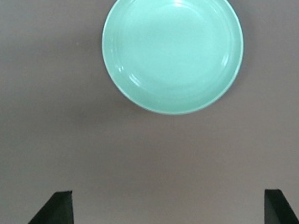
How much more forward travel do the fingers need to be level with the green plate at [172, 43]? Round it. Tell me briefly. Around 32 cm to go.
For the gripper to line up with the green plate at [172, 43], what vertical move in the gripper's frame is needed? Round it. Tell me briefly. 7 cm up relative to the gripper axis.
